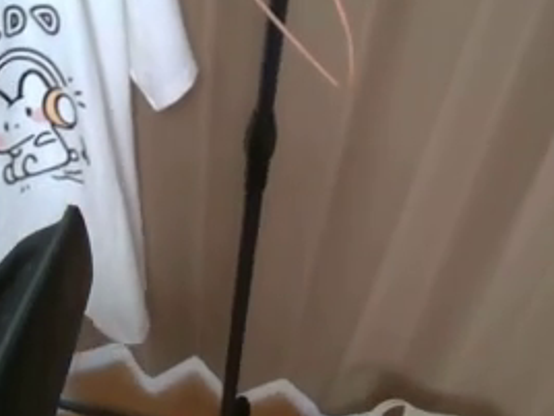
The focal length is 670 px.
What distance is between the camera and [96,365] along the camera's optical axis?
1.43 m

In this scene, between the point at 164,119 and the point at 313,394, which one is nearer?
the point at 164,119

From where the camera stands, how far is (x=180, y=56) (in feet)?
2.77

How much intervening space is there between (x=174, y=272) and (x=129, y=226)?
10.90 inches

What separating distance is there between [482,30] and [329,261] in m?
0.49

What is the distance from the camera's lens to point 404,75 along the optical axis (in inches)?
34.48

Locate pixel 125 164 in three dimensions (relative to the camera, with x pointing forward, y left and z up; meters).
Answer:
(0.926, 0.206, 0.058)

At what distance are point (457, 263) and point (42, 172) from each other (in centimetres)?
63.0

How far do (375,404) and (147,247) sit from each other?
1.909 feet

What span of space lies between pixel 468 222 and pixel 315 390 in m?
0.54

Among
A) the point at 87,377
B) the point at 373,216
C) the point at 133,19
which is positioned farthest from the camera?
the point at 87,377

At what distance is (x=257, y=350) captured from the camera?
132.9 cm

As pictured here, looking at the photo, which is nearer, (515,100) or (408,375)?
(515,100)

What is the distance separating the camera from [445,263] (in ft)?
3.49

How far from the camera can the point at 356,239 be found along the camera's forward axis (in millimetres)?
1083

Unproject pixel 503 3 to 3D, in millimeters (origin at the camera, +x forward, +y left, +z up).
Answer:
(781, -259, 232)

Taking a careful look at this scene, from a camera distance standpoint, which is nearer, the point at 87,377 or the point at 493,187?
the point at 493,187

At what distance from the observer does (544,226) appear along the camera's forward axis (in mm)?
961

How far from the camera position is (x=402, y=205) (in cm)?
99.7

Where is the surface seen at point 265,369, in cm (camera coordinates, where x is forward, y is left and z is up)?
(137.8, 2.3, -33.7)

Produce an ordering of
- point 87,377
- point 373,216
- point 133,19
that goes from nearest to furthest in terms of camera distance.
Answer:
point 133,19
point 373,216
point 87,377

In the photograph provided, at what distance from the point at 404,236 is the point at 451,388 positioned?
38.9 centimetres

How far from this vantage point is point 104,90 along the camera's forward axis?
0.83 meters
